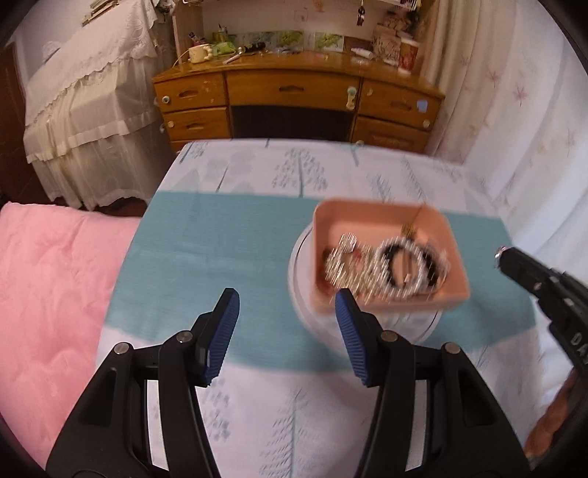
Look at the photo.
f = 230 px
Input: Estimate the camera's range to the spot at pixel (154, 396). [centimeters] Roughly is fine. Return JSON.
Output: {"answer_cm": 16}
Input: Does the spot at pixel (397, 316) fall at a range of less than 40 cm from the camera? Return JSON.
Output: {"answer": true}
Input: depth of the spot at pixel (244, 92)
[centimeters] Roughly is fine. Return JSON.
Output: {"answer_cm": 73}
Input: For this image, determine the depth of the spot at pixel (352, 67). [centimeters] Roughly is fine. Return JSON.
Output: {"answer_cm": 66}
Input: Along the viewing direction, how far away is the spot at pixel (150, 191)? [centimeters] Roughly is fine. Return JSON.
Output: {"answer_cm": 104}
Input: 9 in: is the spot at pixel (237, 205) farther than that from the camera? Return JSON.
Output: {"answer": true}
